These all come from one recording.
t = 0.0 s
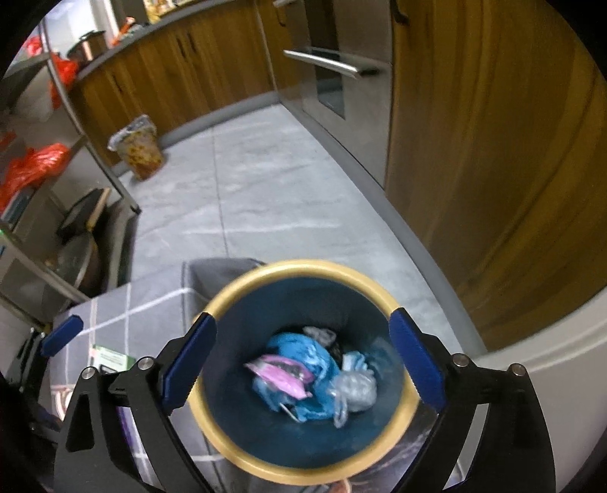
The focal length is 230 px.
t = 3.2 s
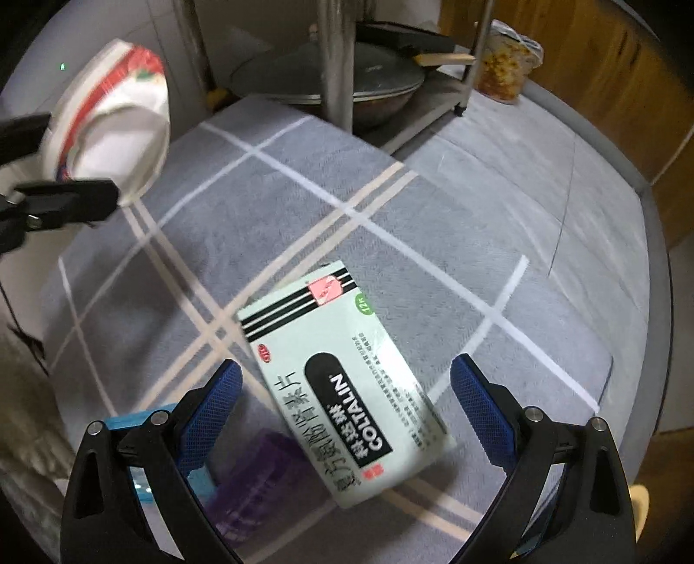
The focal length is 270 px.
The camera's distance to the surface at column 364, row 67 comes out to 0.30 m.
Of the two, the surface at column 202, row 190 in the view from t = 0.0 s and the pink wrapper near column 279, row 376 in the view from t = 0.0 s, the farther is the surface at column 202, row 190 in the view from t = 0.0 s.
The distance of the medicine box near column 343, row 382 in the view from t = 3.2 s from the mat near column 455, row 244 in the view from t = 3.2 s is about 0.13 m.
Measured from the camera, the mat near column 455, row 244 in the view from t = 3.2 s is 0.18 m away.
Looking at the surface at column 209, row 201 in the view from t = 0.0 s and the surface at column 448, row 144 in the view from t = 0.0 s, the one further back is the surface at column 209, row 201 in the view from t = 0.0 s.
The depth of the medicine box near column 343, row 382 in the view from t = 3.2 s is 0.13 m.
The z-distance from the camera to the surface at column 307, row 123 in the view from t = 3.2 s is 0.24 m.
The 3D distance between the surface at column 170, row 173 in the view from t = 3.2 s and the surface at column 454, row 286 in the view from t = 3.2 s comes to 0.29 m.
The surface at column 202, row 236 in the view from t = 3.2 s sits 0.19 m from the camera.
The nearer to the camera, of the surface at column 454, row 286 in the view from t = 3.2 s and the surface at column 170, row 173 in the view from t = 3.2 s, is the surface at column 454, row 286 in the view from t = 3.2 s.
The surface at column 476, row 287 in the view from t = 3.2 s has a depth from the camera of 0.17 m.
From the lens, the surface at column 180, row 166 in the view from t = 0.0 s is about 1.01 m away.
